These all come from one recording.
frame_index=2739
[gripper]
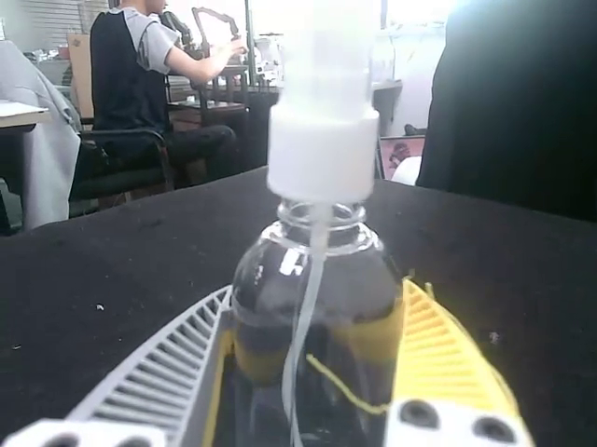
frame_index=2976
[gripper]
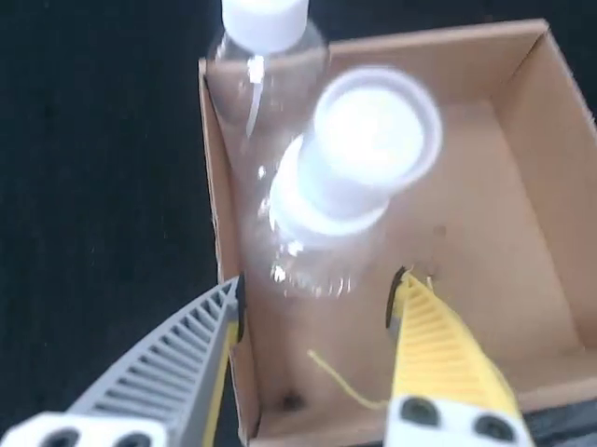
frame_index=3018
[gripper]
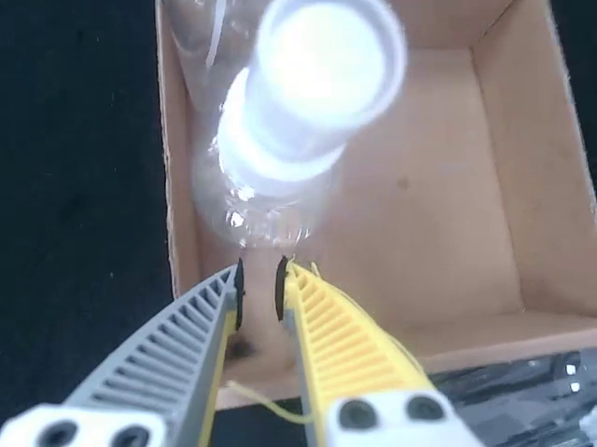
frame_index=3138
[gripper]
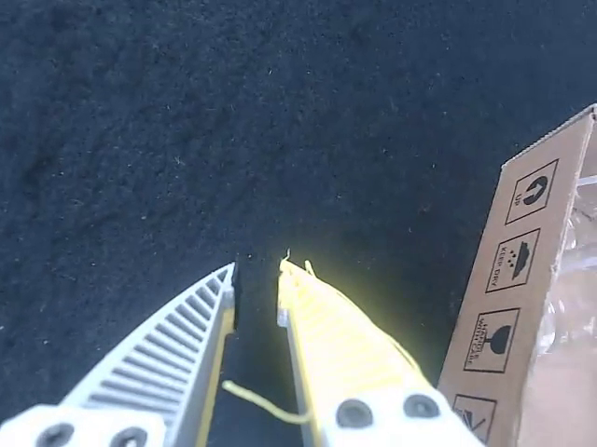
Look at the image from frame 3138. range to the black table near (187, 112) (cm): 17.5
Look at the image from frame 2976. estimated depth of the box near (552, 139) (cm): 19.5
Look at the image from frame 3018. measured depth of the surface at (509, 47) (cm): 20.1
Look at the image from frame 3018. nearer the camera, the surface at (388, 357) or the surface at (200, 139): surface at (388, 357)
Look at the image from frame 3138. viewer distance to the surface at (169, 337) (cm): 9.8
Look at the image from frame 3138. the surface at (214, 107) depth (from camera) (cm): 17.9
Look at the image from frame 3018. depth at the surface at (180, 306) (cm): 10.9
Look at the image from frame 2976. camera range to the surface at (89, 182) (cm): 21.3
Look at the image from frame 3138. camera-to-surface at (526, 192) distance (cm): 16.7
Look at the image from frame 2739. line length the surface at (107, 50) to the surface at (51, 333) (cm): 185.7
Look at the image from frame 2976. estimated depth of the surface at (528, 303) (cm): 20.0
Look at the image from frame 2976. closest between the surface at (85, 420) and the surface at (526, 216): surface at (85, 420)
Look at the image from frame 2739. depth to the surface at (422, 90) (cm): 234.3
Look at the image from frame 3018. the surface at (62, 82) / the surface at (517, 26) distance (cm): 21.5
